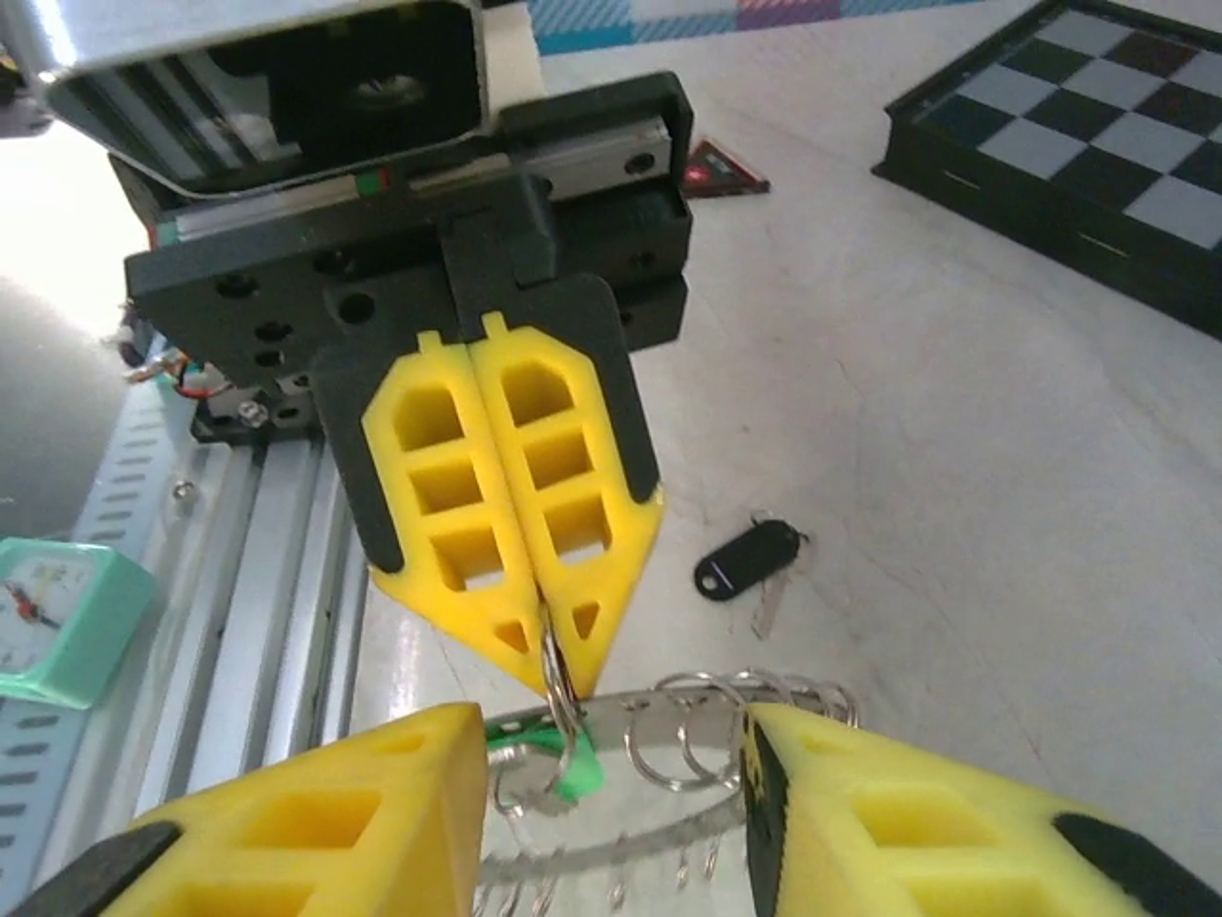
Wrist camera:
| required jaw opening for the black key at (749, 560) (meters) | 0.022 |
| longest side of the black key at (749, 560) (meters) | 0.049 |
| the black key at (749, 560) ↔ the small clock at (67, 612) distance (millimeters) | 278 |
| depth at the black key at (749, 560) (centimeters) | 31.3 |
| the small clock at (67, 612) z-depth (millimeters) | 300 |
